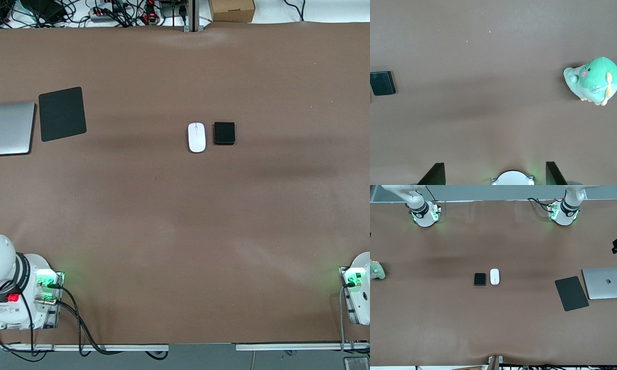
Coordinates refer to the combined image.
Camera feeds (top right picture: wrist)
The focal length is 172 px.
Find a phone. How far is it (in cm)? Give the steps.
Location: (381, 83)
Edges: (379, 71), (384, 95)
Size in the image = √((384 - 379)² + (95 - 71)²) = 25 px
Physical size ≈ 8.5 cm
Distance from the camera = focal length · physical size / size in the image = 172 · 8.5 / 25 = 58.5 cm
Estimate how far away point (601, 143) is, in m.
0.700
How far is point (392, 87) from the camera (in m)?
0.609
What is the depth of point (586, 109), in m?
0.652
